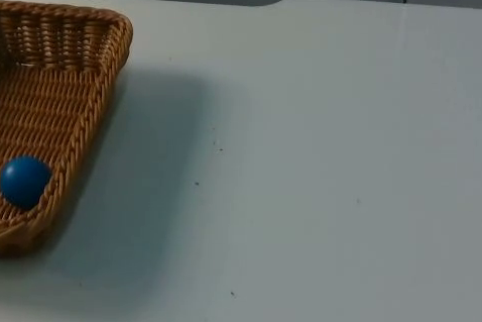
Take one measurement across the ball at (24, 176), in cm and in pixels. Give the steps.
Real size ≈ 4.3 cm
Edges: (10, 203), (35, 157)
Size in pixels = √((35 - 10)² + (203 - 157)²) = 52 px
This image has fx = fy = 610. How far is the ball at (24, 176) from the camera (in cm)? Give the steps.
Depth = focal length · real size / size in pixels = 610 · 4.3 / 52 = 50.4 cm
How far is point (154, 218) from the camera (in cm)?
50.0
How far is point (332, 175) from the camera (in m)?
0.526
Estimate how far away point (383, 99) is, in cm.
59.6
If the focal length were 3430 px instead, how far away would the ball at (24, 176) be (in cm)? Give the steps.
Depth = focal length · real size / size in pixels = 3430 · 4.3 / 52 = 283.6 cm
